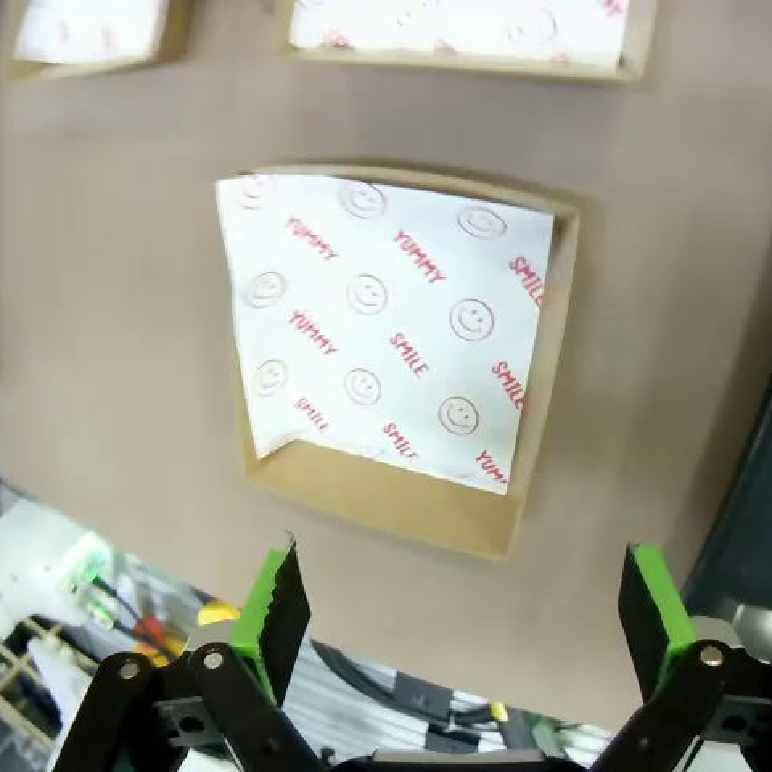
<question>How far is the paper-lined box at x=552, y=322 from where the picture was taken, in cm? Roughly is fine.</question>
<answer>Depth: 22 centimeters.</answer>
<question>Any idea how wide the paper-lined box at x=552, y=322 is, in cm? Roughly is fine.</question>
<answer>13 centimeters, roughly.</answer>
